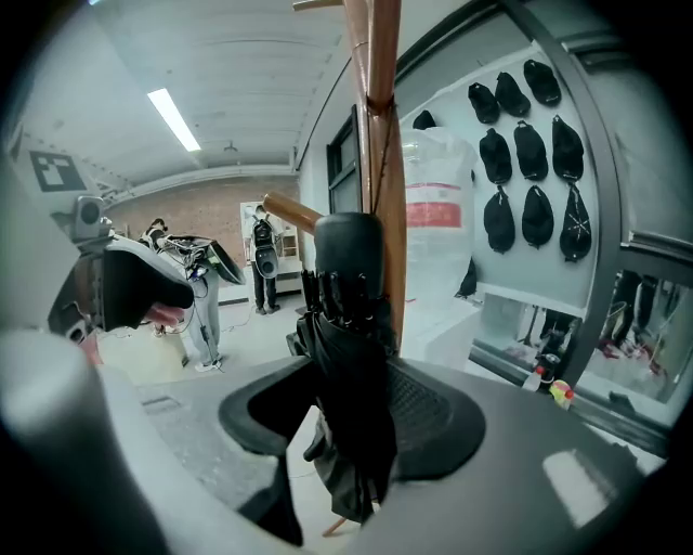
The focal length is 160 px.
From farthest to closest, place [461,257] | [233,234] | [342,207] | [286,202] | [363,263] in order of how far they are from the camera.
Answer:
[233,234]
[342,207]
[461,257]
[286,202]
[363,263]

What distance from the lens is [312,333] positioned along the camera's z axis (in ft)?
0.299

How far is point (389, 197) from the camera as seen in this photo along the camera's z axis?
0.321 ft

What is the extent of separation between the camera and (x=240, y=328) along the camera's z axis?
201.6cm

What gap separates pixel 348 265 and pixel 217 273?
4.948 feet

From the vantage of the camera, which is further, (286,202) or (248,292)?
(248,292)

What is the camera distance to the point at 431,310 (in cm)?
39.3

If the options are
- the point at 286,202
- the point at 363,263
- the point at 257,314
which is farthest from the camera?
the point at 257,314

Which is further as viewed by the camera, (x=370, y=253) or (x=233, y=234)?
(x=233, y=234)

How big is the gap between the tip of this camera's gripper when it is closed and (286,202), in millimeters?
113

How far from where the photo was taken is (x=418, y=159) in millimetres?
301

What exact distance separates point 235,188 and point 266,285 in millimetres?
2094

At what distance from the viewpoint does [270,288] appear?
99.58 inches

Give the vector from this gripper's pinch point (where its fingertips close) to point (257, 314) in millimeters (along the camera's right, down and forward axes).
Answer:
(-1459, 568, 2349)

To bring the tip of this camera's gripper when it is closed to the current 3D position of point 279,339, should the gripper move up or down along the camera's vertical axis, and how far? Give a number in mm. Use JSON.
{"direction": "down", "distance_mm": 699}

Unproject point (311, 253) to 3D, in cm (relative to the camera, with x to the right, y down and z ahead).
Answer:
(-60.4, -41.1, 275.0)

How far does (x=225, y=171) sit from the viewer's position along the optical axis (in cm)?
227.9

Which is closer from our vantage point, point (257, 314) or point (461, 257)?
point (461, 257)

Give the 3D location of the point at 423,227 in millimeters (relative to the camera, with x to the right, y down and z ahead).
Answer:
(169, -109, 329)

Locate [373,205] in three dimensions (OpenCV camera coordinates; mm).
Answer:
(18, -48, 103)

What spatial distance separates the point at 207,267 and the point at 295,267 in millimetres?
2070

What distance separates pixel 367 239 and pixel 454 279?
1.210ft

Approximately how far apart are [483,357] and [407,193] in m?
0.954

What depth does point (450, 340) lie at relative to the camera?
1.141 feet

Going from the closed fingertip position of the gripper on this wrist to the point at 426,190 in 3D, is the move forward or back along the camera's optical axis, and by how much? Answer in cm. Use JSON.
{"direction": "forward", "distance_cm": 20.5}

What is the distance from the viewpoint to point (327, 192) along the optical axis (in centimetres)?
232.5

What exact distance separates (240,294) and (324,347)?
366.6cm
